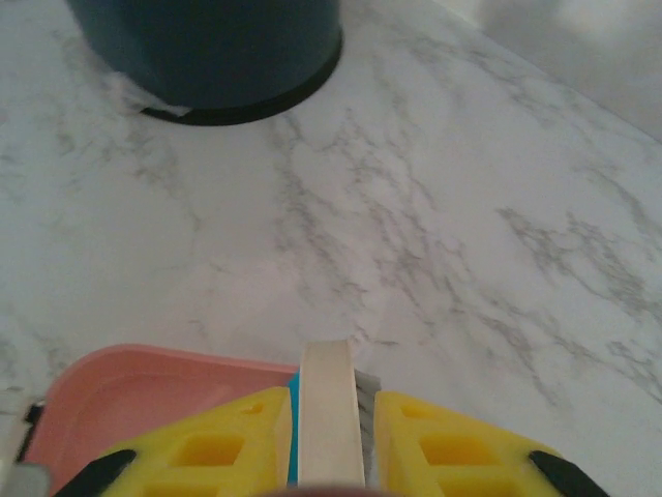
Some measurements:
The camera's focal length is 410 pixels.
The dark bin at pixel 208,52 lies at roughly 0.28 meters from the camera.
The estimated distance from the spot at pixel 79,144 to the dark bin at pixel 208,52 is 0.13 meters.
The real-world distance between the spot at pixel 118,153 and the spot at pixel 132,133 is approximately 0.02 meters.
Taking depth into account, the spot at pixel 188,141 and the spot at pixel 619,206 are 0.35 meters apart.
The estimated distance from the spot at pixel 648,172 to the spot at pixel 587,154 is 0.05 meters.
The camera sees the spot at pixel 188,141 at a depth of 0.33 meters.
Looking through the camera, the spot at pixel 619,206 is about 0.32 meters away.
